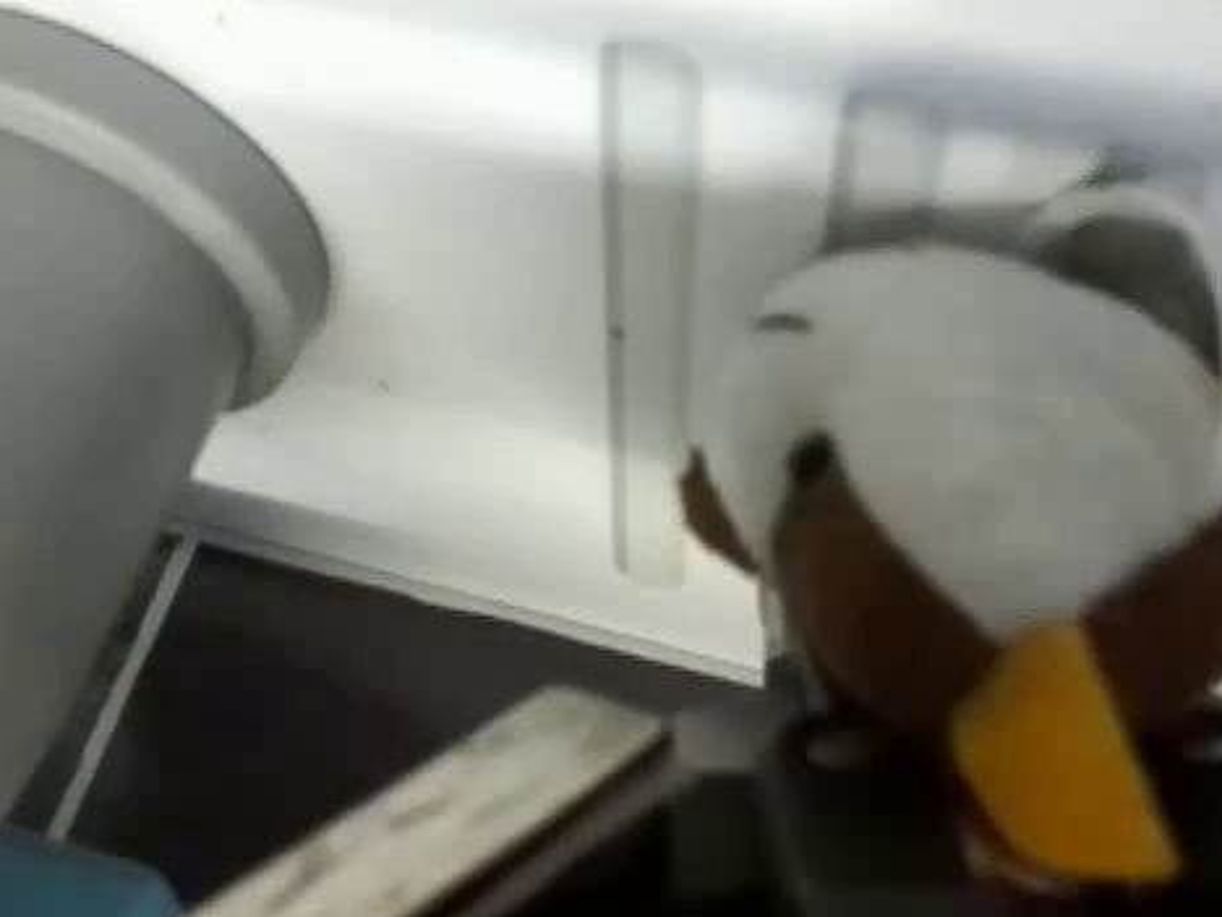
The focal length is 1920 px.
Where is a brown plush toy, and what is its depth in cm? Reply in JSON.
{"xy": [1030, 515], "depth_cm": 13.1}
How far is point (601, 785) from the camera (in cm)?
12.3
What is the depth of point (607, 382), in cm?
17.9
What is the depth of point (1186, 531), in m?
0.134
